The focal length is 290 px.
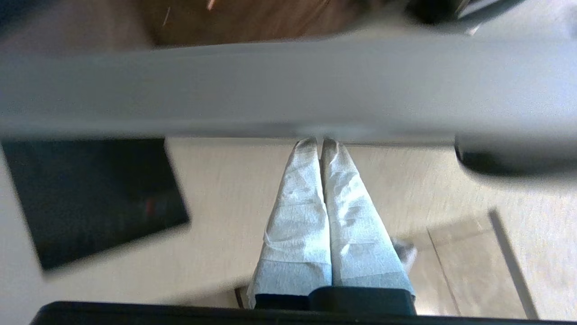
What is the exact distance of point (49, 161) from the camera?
1.594 ft

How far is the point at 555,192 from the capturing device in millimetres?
320

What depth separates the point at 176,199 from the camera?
430mm

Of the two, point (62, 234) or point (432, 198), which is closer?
point (432, 198)

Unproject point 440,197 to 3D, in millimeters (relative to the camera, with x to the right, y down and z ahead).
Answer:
(181, 41, 349)

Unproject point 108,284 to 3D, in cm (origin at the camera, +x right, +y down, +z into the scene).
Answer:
(-29.7, 19.8, 47.0)

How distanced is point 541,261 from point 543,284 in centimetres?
2.8

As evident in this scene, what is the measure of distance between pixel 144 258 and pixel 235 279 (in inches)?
5.99

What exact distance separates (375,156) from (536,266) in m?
0.22

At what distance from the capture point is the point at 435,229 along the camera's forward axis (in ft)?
1.16

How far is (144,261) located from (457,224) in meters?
0.45

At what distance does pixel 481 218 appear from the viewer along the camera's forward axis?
34.0 centimetres

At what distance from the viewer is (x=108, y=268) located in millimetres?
468

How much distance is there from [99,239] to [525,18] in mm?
654

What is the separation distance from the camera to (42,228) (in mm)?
497

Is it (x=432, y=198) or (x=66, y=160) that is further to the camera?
(x=66, y=160)

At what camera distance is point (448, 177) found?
345mm

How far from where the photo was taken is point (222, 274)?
42.1cm

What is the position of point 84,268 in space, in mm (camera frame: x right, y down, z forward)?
(-344, 175, 480)

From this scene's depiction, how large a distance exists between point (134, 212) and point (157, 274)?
10.2cm
